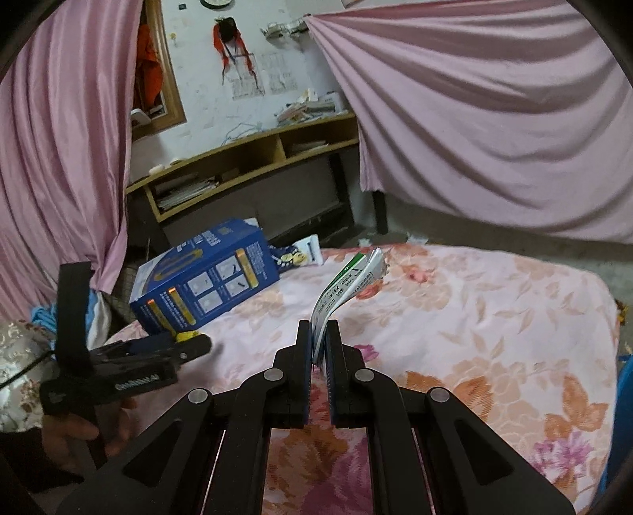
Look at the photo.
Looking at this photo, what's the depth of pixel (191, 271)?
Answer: approximately 9.7 inches
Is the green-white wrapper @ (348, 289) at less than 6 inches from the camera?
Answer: yes
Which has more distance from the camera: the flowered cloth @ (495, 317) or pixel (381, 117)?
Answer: pixel (381, 117)
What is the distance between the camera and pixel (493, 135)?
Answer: approximately 24.9 inches
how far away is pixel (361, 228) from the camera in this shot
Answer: approximately 61.4 inches
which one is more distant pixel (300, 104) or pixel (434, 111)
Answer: pixel (300, 104)
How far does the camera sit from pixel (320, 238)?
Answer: approximately 59.1 inches
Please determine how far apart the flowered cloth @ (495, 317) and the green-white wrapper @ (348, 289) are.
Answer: approximately 7.3 inches
